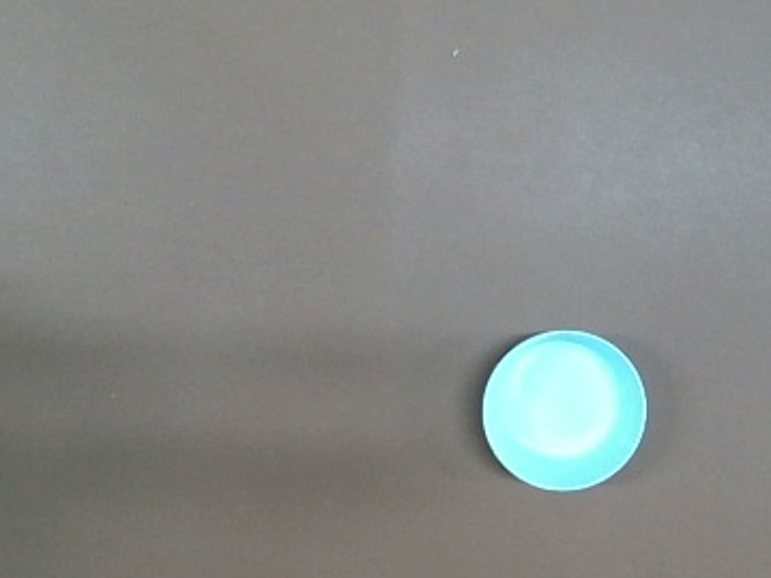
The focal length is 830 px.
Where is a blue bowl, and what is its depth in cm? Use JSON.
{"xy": [565, 392], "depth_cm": 64.0}
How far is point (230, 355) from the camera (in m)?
0.651
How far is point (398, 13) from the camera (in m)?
0.616
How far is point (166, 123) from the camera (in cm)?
62.9
